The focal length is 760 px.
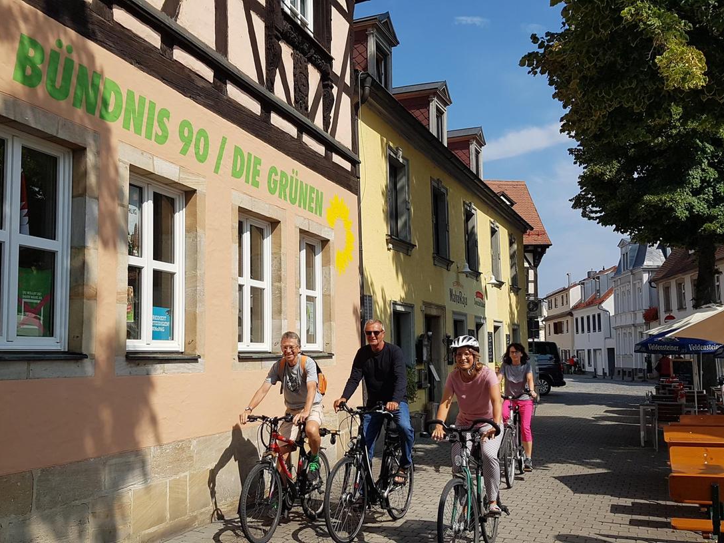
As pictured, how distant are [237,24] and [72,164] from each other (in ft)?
10.7

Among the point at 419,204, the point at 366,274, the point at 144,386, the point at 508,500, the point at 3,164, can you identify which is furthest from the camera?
the point at 419,204

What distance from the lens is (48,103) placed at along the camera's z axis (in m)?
5.47

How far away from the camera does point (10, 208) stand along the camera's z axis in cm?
527

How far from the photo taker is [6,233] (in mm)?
5207

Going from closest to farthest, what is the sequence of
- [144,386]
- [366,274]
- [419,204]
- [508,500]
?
[144,386] < [508,500] < [366,274] < [419,204]

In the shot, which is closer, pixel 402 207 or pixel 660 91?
pixel 660 91

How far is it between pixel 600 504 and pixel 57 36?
696 cm

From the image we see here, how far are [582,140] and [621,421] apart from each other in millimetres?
9488

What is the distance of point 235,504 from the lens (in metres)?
7.71

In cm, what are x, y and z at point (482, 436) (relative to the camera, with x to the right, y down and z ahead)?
(95, 131, 605)

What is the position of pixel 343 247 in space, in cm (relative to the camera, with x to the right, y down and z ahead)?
(-29, -37, 1147)

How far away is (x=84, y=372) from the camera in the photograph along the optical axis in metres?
5.69

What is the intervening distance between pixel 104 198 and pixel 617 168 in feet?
55.2

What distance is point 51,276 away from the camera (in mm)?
5669

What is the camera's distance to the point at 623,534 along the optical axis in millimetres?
6753

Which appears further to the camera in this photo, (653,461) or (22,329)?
(653,461)

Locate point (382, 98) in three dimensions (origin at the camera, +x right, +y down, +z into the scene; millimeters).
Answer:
(384, -3172, 14021)

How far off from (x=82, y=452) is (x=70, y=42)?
10.0 feet

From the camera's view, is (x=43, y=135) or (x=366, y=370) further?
(x=366, y=370)

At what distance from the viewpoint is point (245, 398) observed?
8.13 metres

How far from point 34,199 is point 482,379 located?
378 centimetres

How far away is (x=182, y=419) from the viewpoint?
6.92 m
